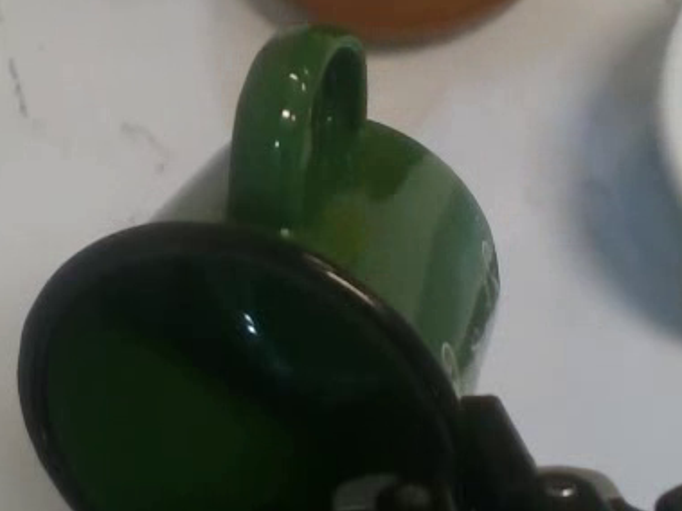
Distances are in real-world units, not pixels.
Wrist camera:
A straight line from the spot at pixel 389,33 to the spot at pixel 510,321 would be 4.9 in long.
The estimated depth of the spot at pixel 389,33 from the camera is 17.6 in.
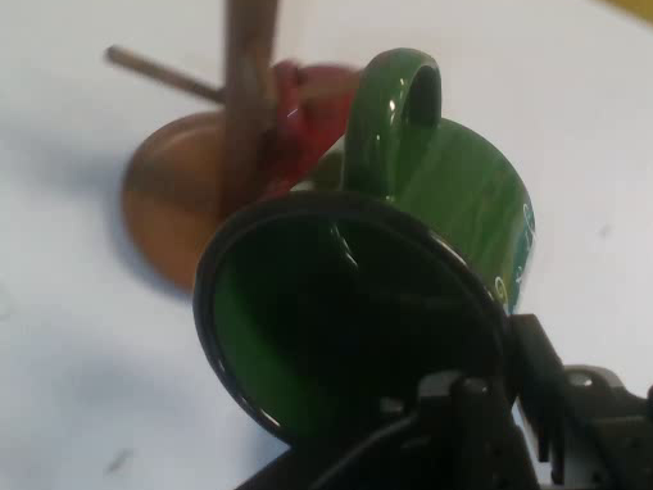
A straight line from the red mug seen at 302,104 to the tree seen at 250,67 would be 2.9 in long.
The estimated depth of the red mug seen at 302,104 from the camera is 17.9 in.
